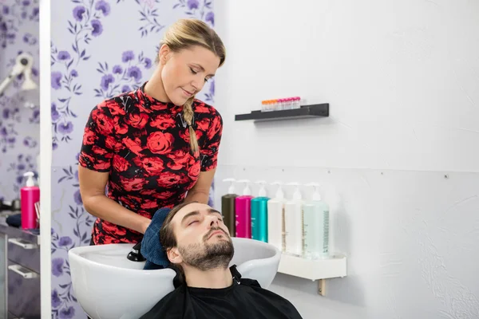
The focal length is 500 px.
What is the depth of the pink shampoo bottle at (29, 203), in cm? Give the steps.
Edge pixels: (30, 171), (30, 229)
Physical size ≈ 28.9 cm
Size in pixels = 229 − 171 = 58 px
Depth = focal length × physical size / size in pixels = 500 × 28.9 / 58 = 249.1 cm
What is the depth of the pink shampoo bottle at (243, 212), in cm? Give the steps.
Edge pixels: (244, 179), (242, 237)
Physical size ≈ 25.7 cm
Size in pixels = √((244 − 242)² + (237 − 179)²) = 58 px
Depth = focal length × physical size / size in pixels = 500 × 25.7 / 58 = 221.6 cm
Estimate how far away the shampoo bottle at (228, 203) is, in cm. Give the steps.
Edge pixels: (234, 179), (231, 236)
Physical size ≈ 26.2 cm
Size in pixels = √((234 − 231)² + (236 − 179)²) = 57 px
Depth = focal length × physical size / size in pixels = 500 × 26.2 / 57 = 229.8 cm
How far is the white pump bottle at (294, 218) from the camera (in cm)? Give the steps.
Edge pixels: (293, 182), (293, 254)
Physical size ≈ 28.9 cm
Size in pixels = 254 − 182 = 72 px
Depth = focal length × physical size / size in pixels = 500 × 28.9 / 72 = 200.7 cm
